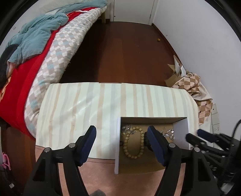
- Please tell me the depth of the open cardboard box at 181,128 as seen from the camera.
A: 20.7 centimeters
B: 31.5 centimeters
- A
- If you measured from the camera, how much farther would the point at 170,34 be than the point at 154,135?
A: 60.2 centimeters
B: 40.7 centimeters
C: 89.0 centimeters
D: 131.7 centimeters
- C
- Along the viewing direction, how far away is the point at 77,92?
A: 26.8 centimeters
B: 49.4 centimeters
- A
